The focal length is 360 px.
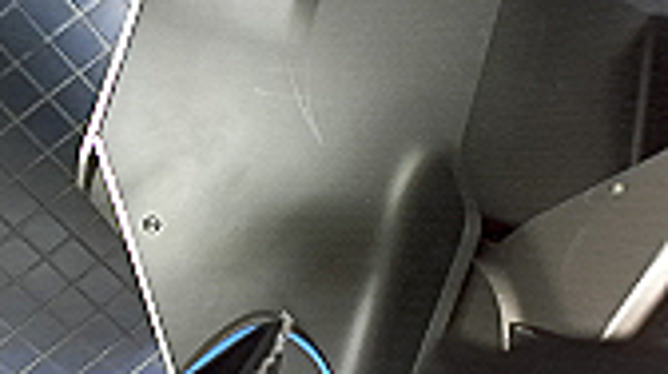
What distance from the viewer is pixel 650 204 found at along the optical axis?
146mm

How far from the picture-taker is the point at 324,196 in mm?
232

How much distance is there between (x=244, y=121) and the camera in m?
0.221

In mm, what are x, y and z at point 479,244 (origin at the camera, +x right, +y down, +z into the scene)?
(92, 29, 217)

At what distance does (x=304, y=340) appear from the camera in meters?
0.229

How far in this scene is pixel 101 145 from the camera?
0.202 metres

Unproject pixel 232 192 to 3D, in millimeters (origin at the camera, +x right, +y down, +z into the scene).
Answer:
(-60, -2, 221)

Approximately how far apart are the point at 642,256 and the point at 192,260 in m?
0.222

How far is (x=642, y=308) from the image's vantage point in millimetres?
142

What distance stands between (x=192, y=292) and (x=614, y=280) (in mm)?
214

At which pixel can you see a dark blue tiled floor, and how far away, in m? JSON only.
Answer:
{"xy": [45, 121], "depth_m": 0.465}

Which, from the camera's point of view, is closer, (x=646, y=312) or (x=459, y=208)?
(x=646, y=312)

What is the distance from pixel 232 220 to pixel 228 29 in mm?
117

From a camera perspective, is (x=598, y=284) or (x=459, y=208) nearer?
(x=598, y=284)

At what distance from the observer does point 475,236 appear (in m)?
0.202

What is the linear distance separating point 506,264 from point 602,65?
0.248 meters

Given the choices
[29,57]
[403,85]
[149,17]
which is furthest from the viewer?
[29,57]

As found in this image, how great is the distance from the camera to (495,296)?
0.188m
